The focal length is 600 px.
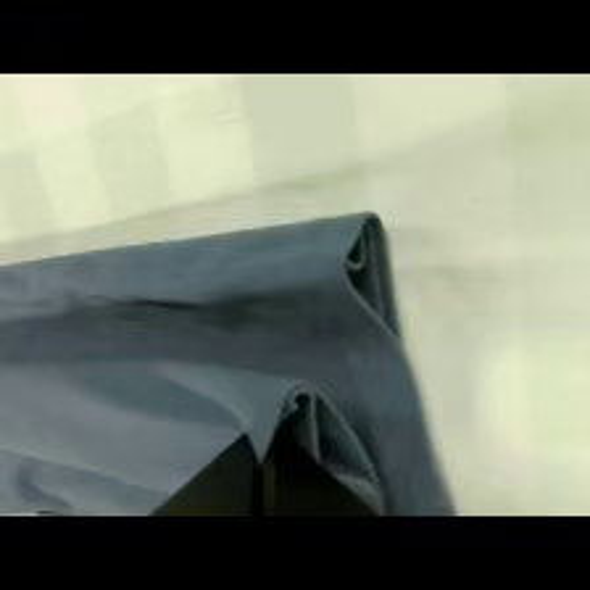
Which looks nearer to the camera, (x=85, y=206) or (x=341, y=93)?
(x=341, y=93)

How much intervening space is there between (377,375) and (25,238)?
0.190 metres

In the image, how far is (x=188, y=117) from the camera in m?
0.208

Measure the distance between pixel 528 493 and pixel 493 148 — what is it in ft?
0.330

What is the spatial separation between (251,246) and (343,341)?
45 mm

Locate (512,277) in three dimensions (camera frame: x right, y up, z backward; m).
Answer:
(0.068, 0.013, -0.162)

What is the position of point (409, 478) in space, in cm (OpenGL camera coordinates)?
(5.0, -4.9, -19.9)

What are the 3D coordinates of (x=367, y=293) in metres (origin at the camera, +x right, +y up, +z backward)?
(0.034, 0.011, -0.186)

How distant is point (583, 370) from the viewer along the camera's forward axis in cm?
15.9

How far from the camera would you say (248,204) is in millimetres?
206

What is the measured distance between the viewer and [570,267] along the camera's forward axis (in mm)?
152

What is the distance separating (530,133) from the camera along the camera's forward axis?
0.481 ft

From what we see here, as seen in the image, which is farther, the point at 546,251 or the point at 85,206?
the point at 85,206

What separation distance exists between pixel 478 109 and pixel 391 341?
0.070 meters

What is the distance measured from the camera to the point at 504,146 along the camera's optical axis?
0.496 feet

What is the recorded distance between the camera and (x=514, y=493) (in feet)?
0.599

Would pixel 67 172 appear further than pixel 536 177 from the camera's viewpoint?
Yes

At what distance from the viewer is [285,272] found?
0.643 feet

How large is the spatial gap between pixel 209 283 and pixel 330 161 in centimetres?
6.1

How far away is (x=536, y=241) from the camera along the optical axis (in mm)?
154

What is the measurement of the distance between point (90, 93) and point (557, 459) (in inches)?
8.06
